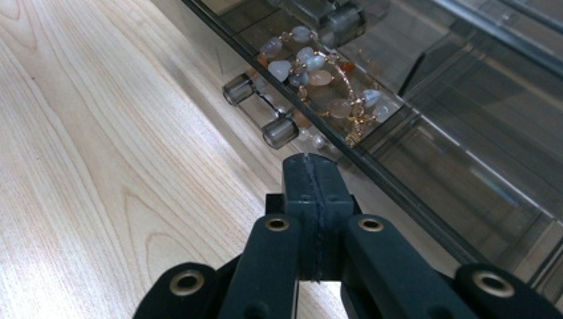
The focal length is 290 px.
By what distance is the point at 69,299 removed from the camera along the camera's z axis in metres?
0.134

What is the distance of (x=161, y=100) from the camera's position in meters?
0.181

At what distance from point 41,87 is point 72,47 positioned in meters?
0.037

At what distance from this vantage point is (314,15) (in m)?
0.083

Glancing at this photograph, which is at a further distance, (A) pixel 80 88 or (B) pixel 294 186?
(A) pixel 80 88

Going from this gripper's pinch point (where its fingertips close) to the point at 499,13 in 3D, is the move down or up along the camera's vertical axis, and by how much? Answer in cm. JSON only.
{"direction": "up", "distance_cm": 3.6}

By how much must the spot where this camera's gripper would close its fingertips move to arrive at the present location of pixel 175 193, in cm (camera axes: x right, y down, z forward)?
(-6.5, 1.2, 4.2)

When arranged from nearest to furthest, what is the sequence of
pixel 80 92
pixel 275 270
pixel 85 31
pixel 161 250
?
pixel 275 270, pixel 161 250, pixel 80 92, pixel 85 31

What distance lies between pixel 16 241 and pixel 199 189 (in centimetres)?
9.5

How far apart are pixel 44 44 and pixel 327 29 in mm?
227

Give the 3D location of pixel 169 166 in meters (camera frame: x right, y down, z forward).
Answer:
(-0.063, 0.004, 0.162)

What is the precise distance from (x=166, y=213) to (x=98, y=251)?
0.120 ft

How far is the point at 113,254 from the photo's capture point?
0.465 ft

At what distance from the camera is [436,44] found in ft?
0.224

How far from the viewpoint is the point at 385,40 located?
0.079 meters

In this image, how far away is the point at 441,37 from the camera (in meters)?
0.066

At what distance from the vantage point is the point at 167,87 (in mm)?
186

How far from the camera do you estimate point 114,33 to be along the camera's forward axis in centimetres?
20.8

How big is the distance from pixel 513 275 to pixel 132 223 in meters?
0.153

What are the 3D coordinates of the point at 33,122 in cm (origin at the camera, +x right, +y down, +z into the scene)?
(-15.3, -2.2, 17.7)

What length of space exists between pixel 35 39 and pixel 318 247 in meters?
0.256

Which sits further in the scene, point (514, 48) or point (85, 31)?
point (85, 31)

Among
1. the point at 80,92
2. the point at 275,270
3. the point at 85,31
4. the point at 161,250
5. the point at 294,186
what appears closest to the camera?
the point at 275,270

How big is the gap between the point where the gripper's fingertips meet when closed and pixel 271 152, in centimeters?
5.4

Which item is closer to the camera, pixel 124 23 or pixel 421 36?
pixel 421 36

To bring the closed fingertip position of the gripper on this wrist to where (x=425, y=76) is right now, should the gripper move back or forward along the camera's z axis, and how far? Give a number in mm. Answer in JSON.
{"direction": "back", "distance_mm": 33}

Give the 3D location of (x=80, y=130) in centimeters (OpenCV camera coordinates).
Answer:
(-12.2, -1.7, 17.4)
